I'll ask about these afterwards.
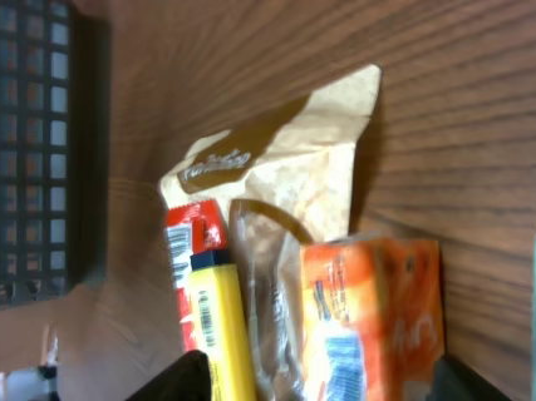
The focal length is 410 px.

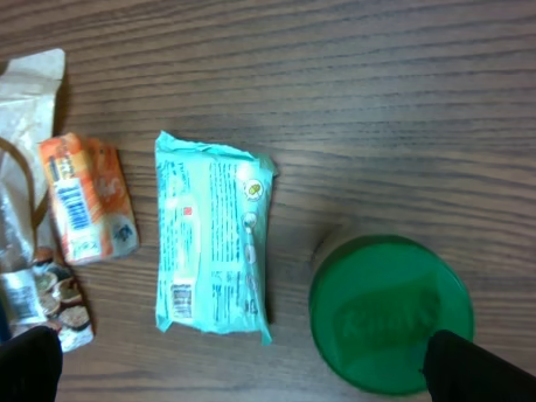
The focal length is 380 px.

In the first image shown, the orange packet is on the right.
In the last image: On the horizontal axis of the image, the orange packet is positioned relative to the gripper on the left.
